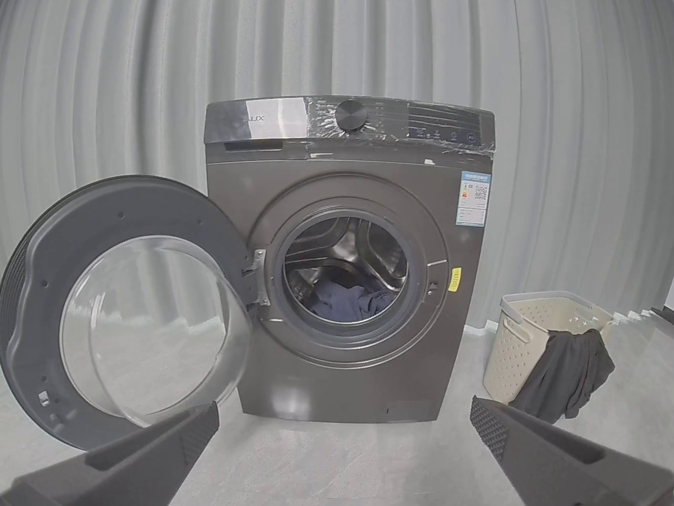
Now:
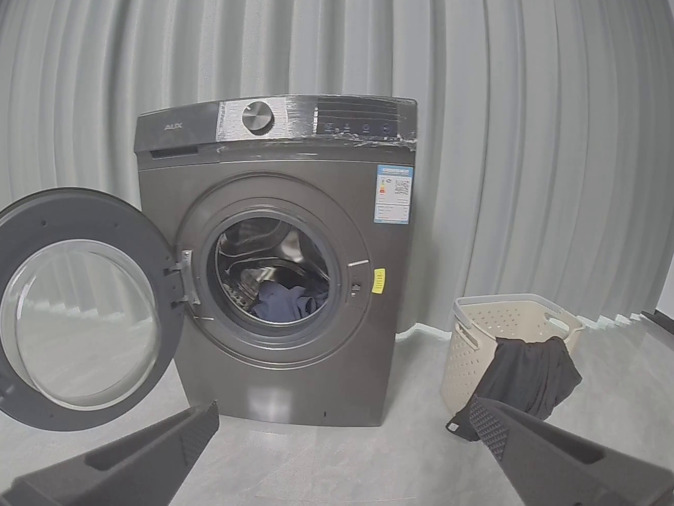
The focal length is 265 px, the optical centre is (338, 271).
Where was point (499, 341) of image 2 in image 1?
[551, 333]
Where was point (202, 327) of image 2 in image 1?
[268, 329]
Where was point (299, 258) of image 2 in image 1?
[352, 257]
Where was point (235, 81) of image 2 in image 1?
[276, 82]
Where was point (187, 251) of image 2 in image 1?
[260, 251]
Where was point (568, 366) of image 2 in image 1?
[604, 356]
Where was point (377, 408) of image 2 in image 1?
[437, 402]
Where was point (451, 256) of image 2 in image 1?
[485, 256]
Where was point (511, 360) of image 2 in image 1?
[561, 350]
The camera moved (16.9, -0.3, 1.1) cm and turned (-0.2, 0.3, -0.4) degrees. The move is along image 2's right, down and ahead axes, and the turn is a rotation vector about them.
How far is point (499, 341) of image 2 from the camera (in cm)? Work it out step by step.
Match in image 1: (551, 333)
Lens distortion: too large to triangulate
Estimated depth ≈ 55.9 cm
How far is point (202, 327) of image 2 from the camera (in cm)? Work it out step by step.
Match in image 1: (268, 329)
Lens distortion: too large to triangulate
Estimated depth ≈ 61.3 cm
